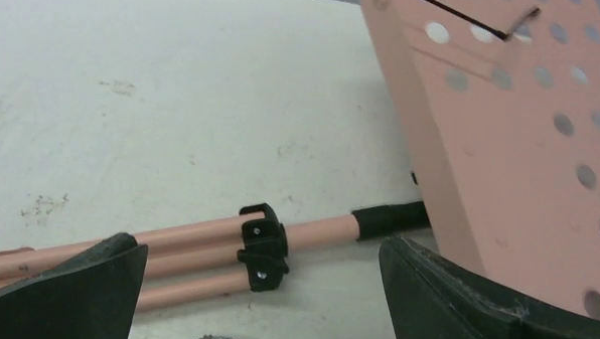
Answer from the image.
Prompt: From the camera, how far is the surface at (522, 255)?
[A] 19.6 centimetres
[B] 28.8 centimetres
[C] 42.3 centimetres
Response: [B]

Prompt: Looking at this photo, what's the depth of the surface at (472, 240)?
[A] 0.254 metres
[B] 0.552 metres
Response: [A]

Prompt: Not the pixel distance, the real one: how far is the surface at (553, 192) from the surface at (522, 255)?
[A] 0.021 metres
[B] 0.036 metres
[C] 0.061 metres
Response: [C]

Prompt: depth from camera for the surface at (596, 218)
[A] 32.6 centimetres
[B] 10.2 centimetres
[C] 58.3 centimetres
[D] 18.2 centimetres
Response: [A]

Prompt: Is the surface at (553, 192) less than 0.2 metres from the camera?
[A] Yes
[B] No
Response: [B]

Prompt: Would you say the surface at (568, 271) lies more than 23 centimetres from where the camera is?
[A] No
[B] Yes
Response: [B]

